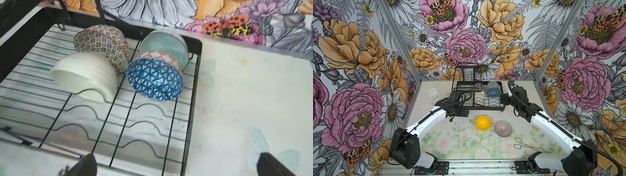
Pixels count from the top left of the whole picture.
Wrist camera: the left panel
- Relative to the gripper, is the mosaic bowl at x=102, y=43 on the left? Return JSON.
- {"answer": true}
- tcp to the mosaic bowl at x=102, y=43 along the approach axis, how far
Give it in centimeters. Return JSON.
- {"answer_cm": 23.9}
